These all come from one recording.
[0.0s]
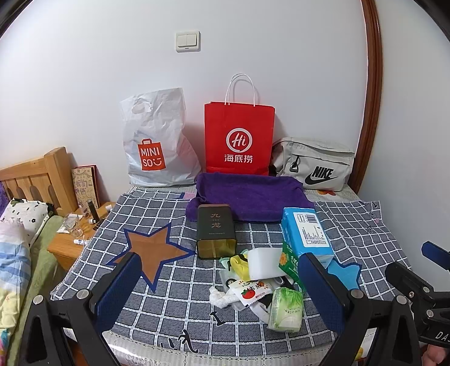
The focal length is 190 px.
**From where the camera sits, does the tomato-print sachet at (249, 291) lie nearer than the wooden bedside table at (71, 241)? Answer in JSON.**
{"estimate": true}

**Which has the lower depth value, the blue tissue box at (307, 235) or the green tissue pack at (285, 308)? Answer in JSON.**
{"estimate": "green tissue pack"}

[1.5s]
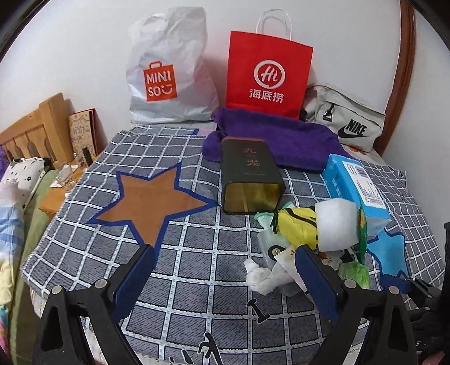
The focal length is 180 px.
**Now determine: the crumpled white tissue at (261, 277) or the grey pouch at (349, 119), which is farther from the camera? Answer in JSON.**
{"estimate": "grey pouch"}

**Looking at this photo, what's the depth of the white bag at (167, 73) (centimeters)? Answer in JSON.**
{"estimate_cm": 34.2}

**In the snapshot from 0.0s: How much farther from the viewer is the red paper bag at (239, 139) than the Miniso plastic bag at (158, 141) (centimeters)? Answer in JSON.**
{"estimate_cm": 9.1}

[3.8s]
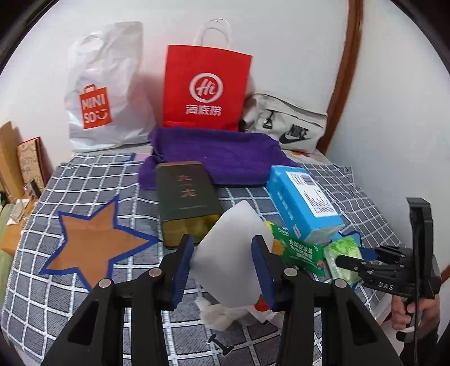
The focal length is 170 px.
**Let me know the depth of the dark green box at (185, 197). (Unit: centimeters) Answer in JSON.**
{"estimate_cm": 21.1}

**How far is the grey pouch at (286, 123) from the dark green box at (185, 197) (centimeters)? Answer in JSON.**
{"estimate_cm": 44.4}

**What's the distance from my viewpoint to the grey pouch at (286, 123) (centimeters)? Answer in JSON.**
{"estimate_cm": 49.4}

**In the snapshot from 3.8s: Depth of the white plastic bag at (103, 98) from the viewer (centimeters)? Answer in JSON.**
{"estimate_cm": 26.2}

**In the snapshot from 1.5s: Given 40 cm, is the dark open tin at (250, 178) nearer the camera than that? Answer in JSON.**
{"estimate": true}

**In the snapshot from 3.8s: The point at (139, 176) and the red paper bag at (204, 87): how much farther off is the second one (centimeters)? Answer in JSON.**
{"estimate_cm": 10.9}

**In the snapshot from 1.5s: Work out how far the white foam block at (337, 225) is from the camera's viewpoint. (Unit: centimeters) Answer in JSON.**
{"estimate_cm": 14.3}

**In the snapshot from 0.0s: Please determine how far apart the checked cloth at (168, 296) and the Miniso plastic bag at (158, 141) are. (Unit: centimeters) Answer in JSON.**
{"estimate_cm": 41.4}

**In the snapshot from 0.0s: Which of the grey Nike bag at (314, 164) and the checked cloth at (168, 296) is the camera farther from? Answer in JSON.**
{"estimate": "grey Nike bag"}

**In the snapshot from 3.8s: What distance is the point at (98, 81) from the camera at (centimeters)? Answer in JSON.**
{"estimate_cm": 23.1}

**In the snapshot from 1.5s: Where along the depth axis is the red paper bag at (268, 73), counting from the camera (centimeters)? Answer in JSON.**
{"estimate_cm": 41.2}

